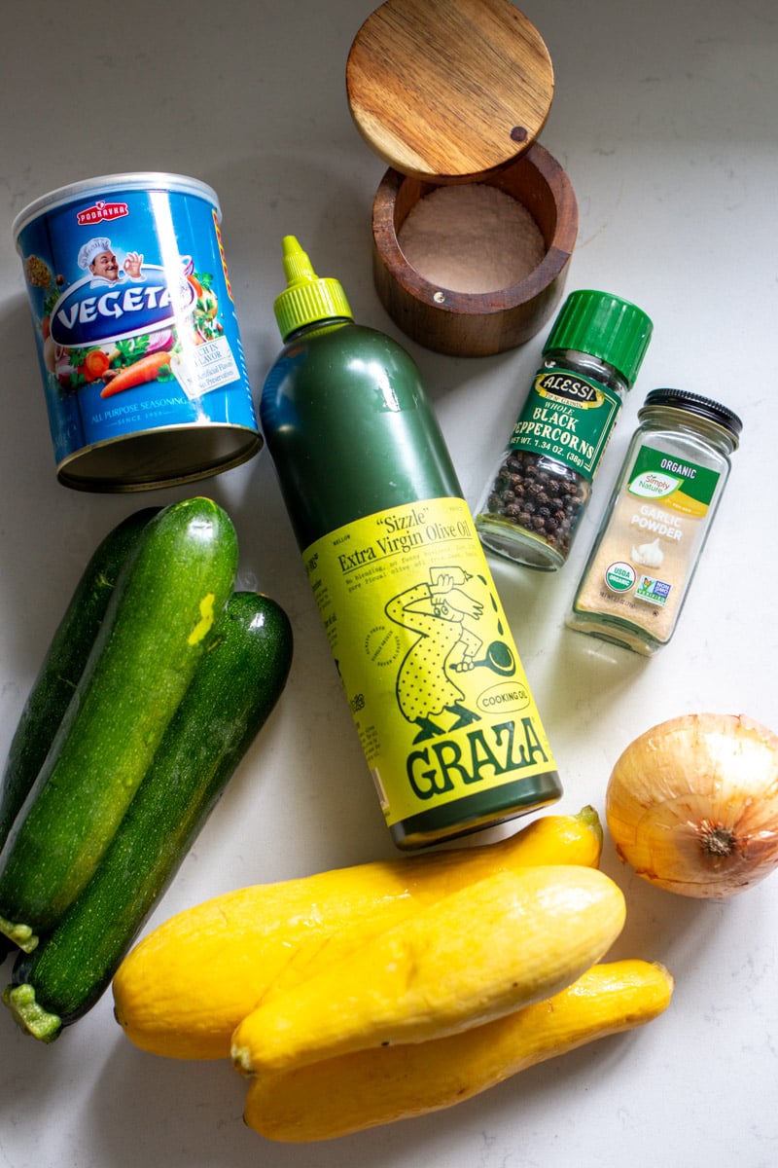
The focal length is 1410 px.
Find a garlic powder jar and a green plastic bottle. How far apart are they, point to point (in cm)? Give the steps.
Garlic powder jar: at (655, 520), depth ≈ 55.6 cm
Green plastic bottle: at (400, 572), depth ≈ 52.0 cm
Gap in the image plane ≈ 10.3 cm
Depth gap = 55.6 - 52.0 = 3.6 cm
Straight-line distance = √(gap in the image plane² + depth gap²) = √(10.3² + 3.6²) = 10.9 cm
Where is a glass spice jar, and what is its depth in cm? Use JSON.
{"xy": [562, 430], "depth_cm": 55.2}
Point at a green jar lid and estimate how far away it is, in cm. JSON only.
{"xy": [603, 331], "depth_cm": 55.4}
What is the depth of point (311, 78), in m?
0.598
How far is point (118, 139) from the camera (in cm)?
59.8
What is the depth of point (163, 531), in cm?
53.1
